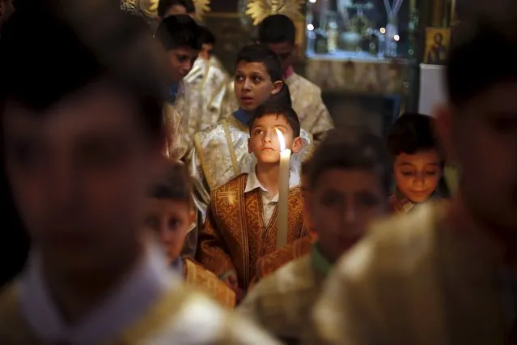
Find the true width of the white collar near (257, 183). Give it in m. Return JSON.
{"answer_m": 0.19}
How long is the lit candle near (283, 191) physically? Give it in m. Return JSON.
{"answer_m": 0.31}
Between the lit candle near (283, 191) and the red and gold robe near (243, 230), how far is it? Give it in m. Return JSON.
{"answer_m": 0.99}
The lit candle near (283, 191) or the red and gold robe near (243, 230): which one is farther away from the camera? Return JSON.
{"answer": "red and gold robe"}
